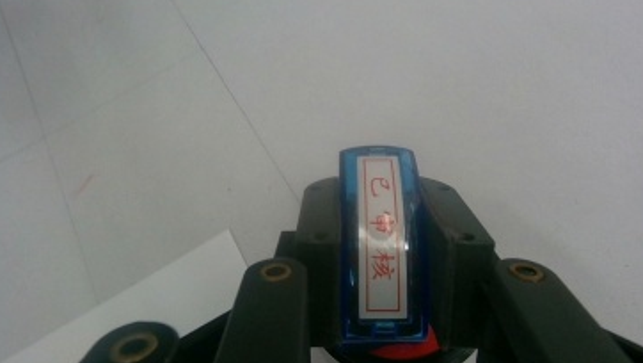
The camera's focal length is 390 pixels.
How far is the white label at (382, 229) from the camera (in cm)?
9.3
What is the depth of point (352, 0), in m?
0.206
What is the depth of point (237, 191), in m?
0.170
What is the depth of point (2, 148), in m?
0.196
